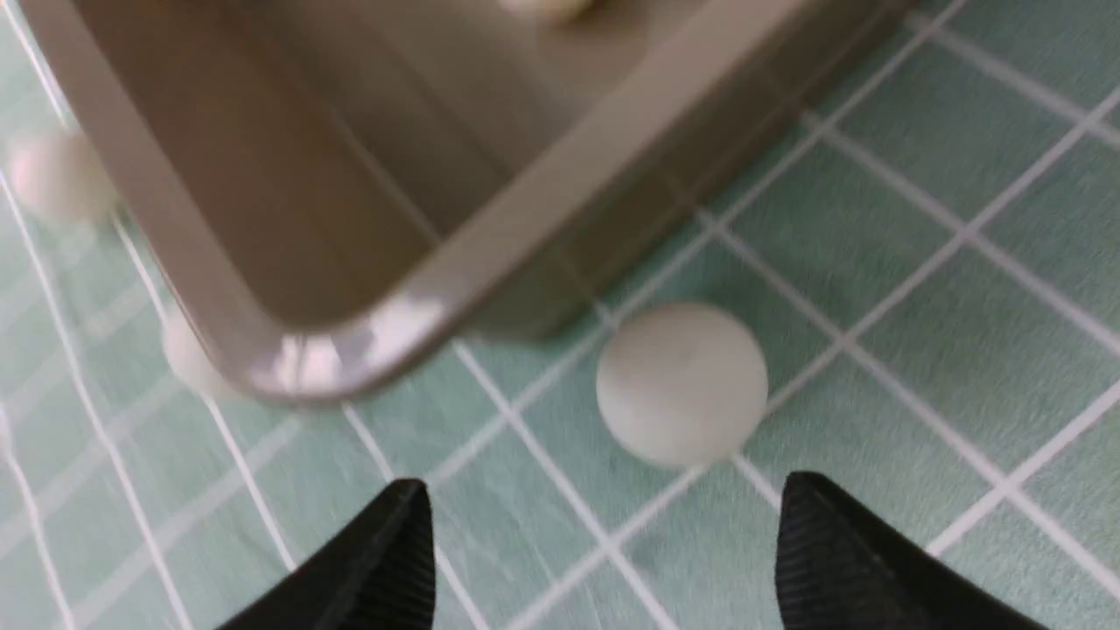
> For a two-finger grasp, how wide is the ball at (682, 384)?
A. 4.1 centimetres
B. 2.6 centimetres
A.
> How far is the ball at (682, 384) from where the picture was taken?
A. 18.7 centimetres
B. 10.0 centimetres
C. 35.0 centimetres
A.
